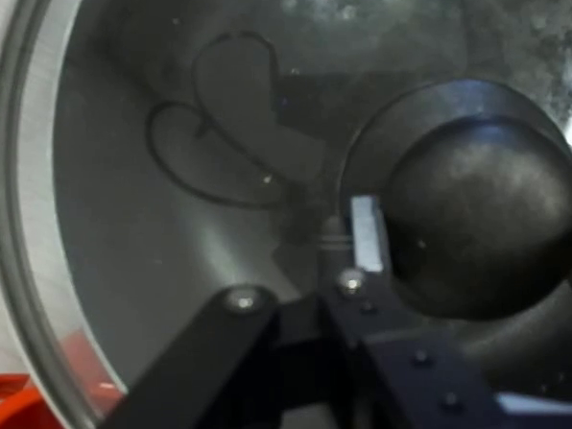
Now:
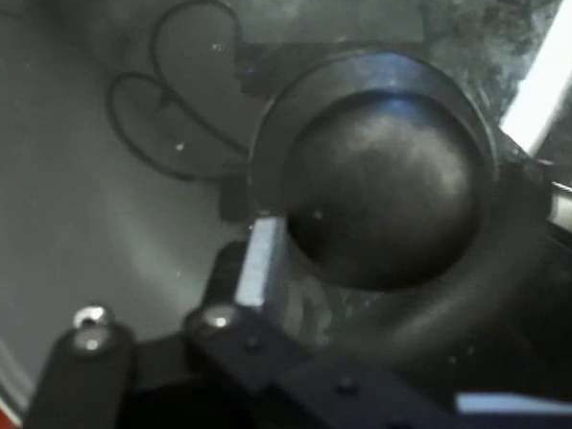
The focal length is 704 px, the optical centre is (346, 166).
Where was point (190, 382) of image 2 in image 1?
on the gripper
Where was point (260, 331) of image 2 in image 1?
on the gripper
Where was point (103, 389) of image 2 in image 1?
on the gripper
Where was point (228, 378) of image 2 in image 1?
on the gripper
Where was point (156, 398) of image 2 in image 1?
on the gripper
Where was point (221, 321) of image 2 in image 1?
on the gripper
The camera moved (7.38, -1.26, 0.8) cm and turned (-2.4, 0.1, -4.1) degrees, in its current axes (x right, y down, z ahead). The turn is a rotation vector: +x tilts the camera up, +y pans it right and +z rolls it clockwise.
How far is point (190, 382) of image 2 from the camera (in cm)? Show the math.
Same point in image 1: it moves with the camera, so can't triangulate
Depth by eye ≈ 10.9 cm
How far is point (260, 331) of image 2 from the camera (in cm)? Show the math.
Same point in image 1: it moves with the camera, so can't triangulate
Depth by eye ≈ 11.1 cm
